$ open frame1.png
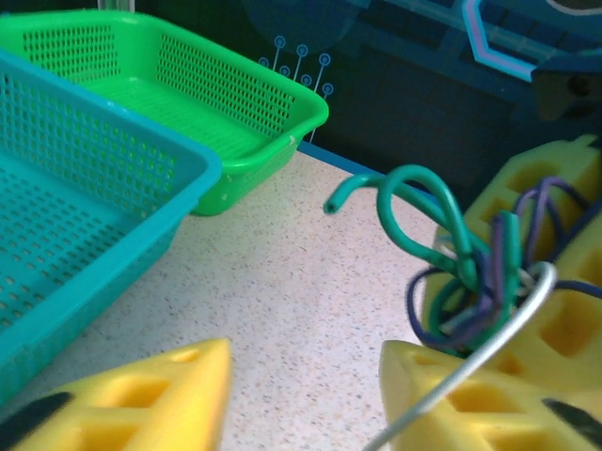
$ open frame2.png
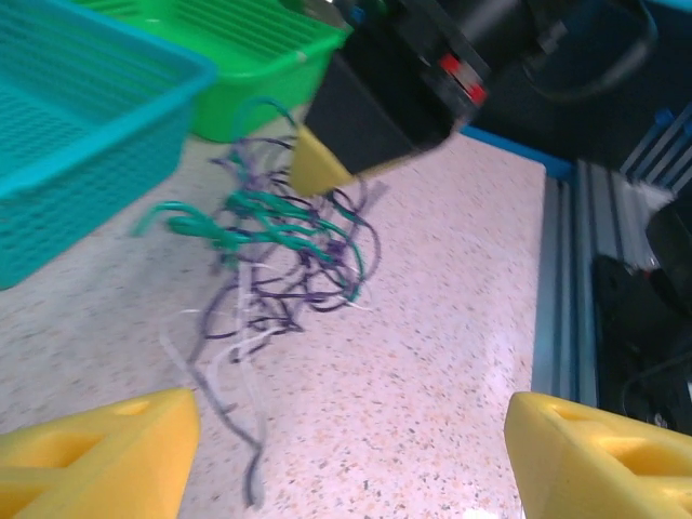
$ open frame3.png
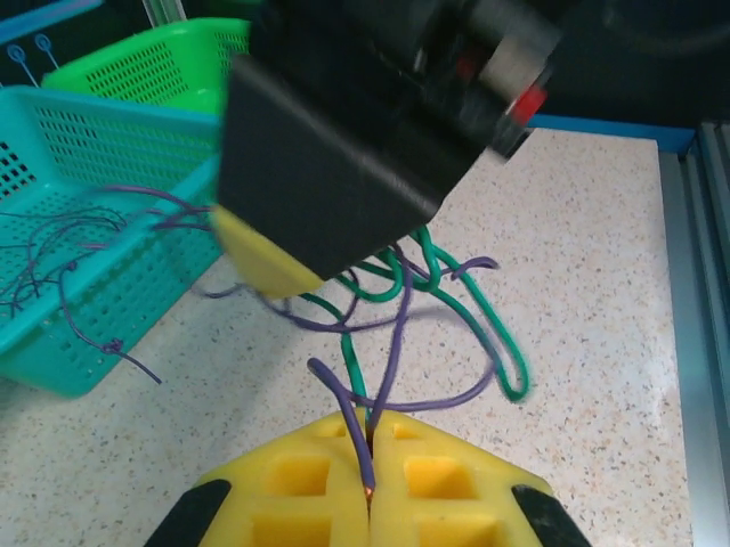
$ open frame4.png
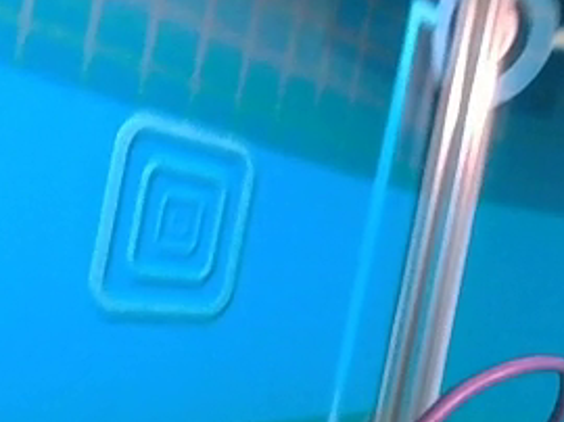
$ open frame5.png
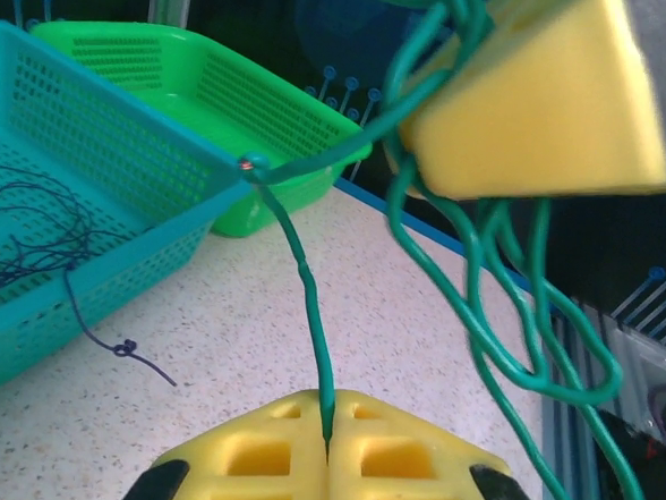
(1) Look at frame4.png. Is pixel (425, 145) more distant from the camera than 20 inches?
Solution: Yes
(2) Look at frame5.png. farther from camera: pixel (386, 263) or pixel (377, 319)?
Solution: pixel (386, 263)
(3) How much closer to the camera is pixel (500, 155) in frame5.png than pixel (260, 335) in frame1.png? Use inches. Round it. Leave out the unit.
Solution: 10
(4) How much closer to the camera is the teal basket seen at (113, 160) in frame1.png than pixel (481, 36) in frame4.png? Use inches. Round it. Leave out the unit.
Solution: 13
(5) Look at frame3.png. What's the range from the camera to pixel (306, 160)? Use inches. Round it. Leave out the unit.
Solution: 4
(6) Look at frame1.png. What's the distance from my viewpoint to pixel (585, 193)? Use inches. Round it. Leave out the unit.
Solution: 3
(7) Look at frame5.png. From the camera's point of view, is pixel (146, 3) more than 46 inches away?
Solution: No
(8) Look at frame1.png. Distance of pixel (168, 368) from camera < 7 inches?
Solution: Yes
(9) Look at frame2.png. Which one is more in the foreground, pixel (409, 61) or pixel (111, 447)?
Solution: pixel (111, 447)
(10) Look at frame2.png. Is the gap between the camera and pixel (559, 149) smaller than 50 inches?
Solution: Yes
